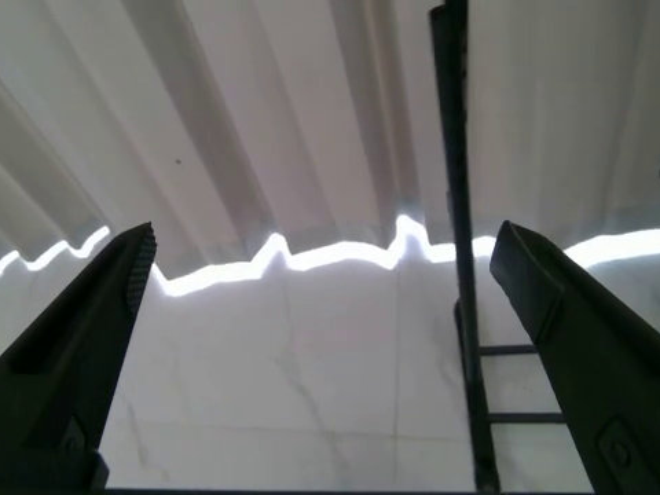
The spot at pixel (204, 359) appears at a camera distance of 42.4 inches.
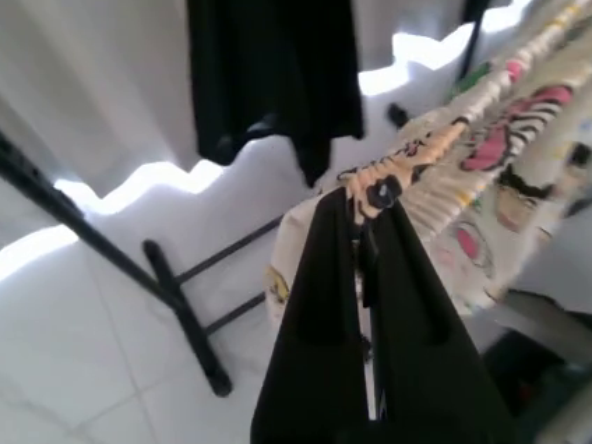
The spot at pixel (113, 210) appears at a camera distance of 44.0 inches.
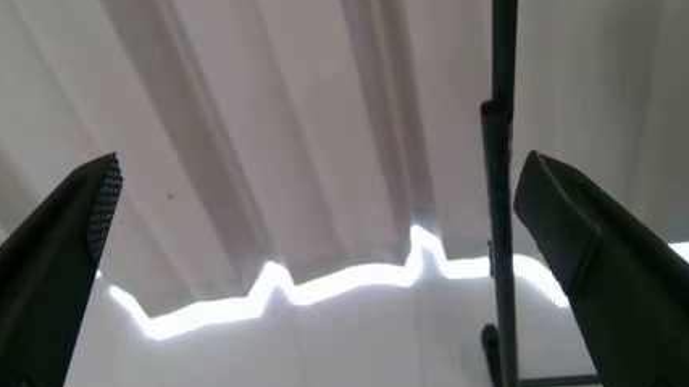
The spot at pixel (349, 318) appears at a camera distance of 47.5 inches.
